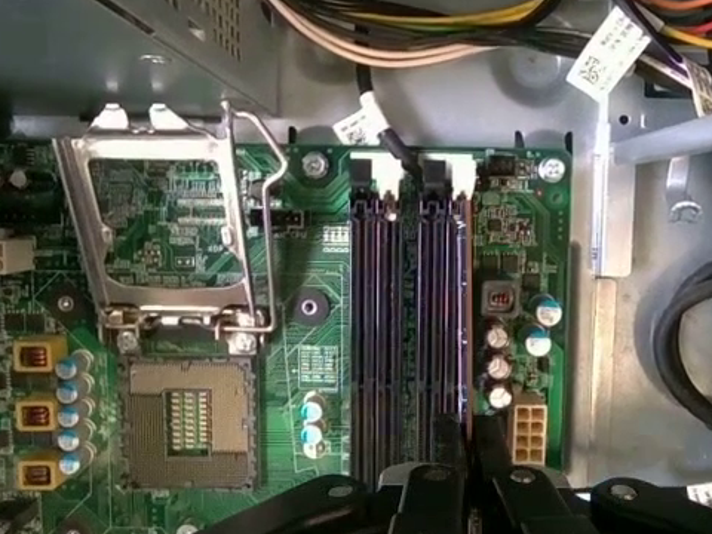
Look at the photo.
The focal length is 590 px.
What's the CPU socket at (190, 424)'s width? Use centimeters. 4 centimeters.
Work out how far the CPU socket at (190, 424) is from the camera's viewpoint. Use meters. 0.18 meters.
